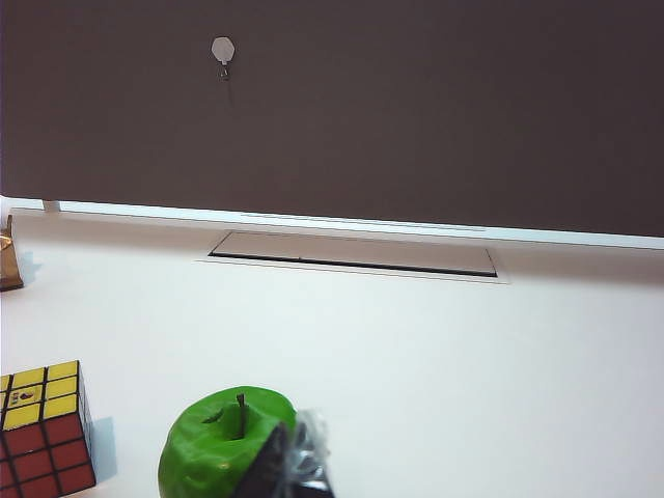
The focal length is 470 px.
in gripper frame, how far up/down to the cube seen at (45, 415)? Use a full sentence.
The TCP, moving up or down in gripper coordinates to center on the cube seen at (45, 415), needs to go 0.138 metres down.

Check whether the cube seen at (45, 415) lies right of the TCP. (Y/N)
N

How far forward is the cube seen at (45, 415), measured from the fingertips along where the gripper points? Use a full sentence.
Projected onto the approach axis, the distance from the fingertips to the cube seen at (45, 415) comes to 0.112 metres.

